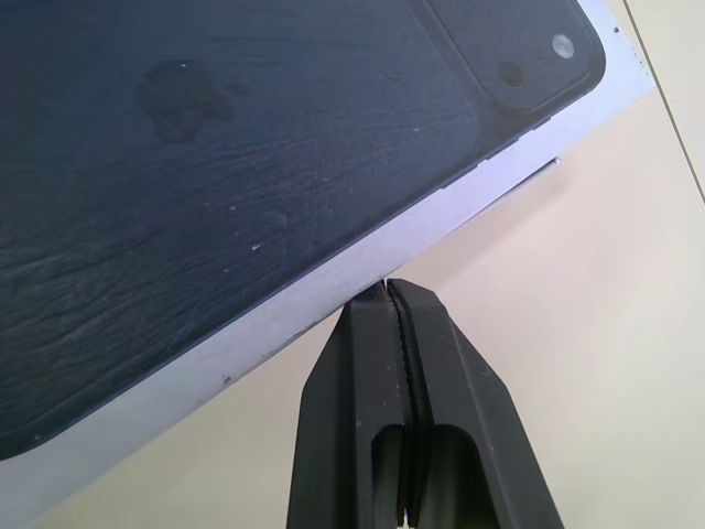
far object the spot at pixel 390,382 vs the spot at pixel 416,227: The spot at pixel 416,227.
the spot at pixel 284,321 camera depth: 3.1 in.
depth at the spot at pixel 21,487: 2.6 in.
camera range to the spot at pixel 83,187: 3.0 in.
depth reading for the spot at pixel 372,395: 2.5 in.
